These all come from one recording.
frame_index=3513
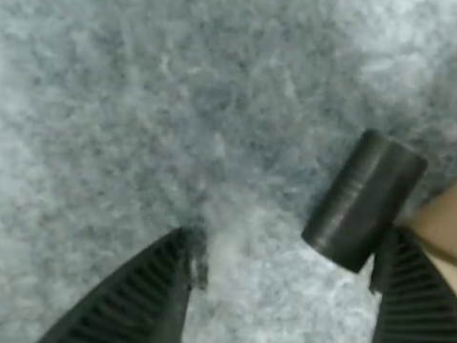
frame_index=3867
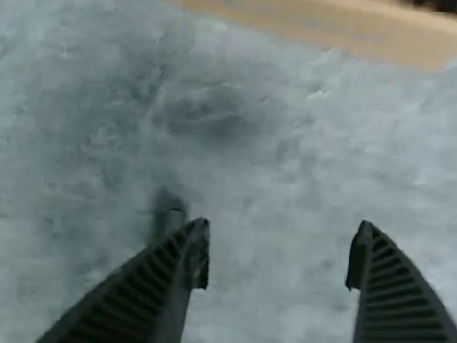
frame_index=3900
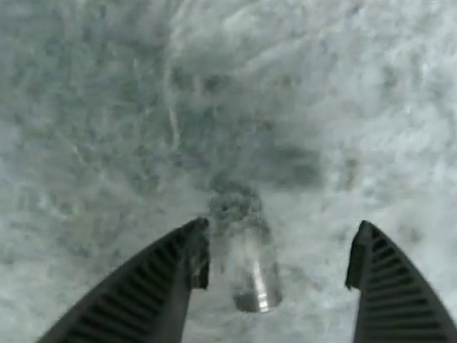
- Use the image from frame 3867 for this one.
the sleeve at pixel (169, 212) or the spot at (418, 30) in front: the spot at (418, 30)
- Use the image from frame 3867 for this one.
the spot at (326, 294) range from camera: 20.8 centimetres
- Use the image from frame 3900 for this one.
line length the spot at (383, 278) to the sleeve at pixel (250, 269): 6.7 centimetres
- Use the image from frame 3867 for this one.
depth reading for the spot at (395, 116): 21.3 centimetres
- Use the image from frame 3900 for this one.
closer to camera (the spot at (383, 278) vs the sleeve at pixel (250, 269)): the spot at (383, 278)
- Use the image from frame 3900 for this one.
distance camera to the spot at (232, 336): 16.9 centimetres
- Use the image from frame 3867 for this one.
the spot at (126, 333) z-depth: 8.8 centimetres
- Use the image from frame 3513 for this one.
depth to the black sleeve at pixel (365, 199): 10.8 centimetres
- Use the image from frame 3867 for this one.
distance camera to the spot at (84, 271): 23.0 centimetres
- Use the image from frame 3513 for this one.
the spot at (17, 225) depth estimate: 11.5 centimetres
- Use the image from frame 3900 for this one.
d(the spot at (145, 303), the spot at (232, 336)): 8.5 centimetres
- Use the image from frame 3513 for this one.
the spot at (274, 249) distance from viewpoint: 12.0 centimetres
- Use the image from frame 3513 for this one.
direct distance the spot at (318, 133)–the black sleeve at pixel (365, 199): 2.1 centimetres
